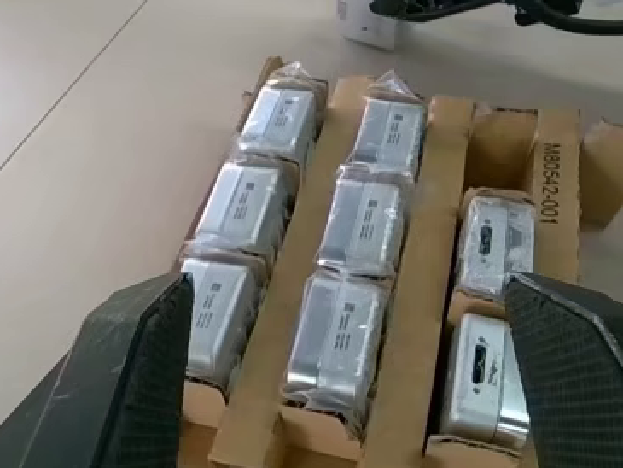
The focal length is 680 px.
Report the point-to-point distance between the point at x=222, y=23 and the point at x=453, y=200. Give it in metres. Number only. 0.20
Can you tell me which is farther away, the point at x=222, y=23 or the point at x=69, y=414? point at x=222, y=23
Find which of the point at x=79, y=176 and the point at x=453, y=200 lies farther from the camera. point at x=79, y=176
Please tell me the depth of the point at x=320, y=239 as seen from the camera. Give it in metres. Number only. 0.24
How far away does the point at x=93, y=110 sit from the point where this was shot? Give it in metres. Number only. 0.34
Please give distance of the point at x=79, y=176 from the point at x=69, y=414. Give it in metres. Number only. 0.26
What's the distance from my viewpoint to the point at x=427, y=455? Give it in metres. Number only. 0.20
